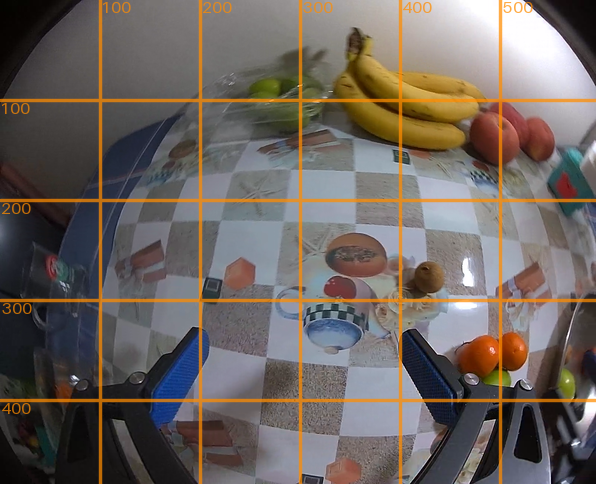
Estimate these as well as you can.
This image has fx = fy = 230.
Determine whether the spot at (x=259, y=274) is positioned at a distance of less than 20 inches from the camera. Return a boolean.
true
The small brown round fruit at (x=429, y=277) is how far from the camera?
approx. 6.2 inches
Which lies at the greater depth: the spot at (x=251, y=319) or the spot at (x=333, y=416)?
the spot at (x=251, y=319)
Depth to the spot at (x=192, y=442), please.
approx. 6.0 inches
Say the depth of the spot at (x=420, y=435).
approx. 5.2 inches
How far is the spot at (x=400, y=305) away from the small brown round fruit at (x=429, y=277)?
approx. 1.3 inches
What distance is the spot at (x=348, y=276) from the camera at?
approx. 7.4 inches
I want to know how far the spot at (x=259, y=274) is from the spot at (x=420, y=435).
approx. 8.1 inches
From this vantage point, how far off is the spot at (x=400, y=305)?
approx. 6.8 inches
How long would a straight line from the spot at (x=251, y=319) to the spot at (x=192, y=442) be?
approx. 5.7 inches
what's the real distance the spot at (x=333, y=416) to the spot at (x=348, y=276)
approx. 4.6 inches
